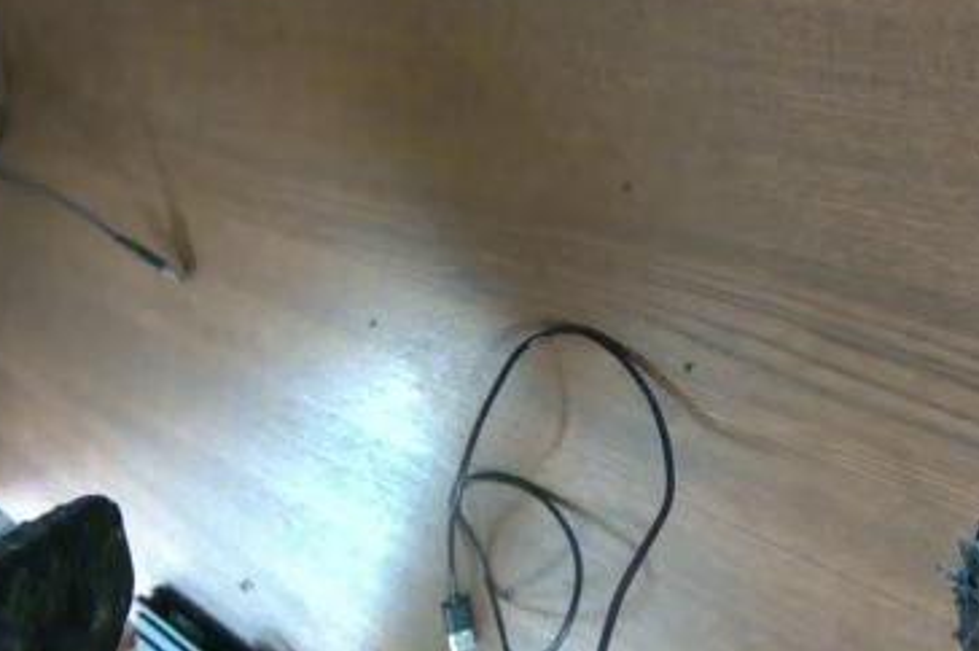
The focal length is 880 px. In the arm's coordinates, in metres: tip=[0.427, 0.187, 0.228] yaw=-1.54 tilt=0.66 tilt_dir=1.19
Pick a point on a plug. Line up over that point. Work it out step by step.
Plug: at (458, 609)
Where the gripper would land: (976, 235)
Offset right in the image ~ -0.230 m
Offset up in the image ~ -0.227 m
Image right, in the arm's axes = (cos(yaw), sin(yaw)) = (cos(-1.54), sin(-1.54)) = (0.031, -1.000)
Image up, in the arm's axes = (-sin(yaw), cos(yaw)) = (1.000, 0.031)
Move = offset right * image right + offset up * image up = -0.230 * (0.031, -1.000) + (-0.227) * (1.000, 0.031) = (-0.234, 0.223) m
New position = tip + move = (0.427, 0.187) + (-0.234, 0.223) = (0.193, 0.410) m
Length of the move = sqrt((-0.234)**2 + 0.223**2) = 0.323 m
Lined up before moving (within 0.02 m)? 0.323 >= 0.02, so no
